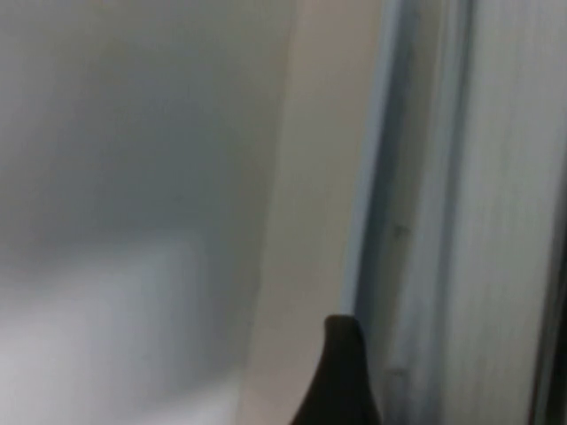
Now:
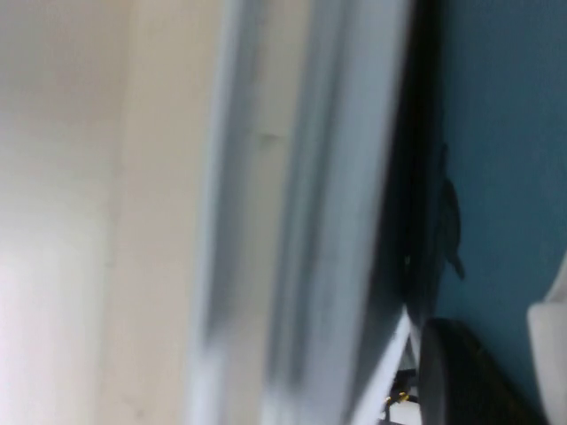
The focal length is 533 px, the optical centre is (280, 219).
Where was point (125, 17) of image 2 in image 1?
[273, 111]
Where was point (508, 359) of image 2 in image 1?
on the gripper
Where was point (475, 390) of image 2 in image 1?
on the gripper
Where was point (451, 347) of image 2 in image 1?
on the gripper
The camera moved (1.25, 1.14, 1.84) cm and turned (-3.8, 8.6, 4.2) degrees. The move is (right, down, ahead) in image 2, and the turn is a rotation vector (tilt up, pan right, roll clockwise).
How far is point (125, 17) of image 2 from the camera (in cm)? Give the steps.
In image 1: (273, 111)
Lens distortion: small
Corrected for the turn = (273, 111) rotated by (3.8, -8.6, -4.2) degrees = (182, 76)
Shift in y = 76 − 17 = 59 px
Pixels from centre = 76 − 219 = -143 px
Depth = (focal length × move down − pixels from centre × move ahead) / shift = (533 × 1.14 − (-143) × 1.84) / 59 = (607.62 − (-263.12)) / 59 = 870.74 / 59 = 14.8 cm
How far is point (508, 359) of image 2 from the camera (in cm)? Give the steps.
In image 1: it moves with the camera, so can't triangulate
Estimated depth ≈ 8.8 cm
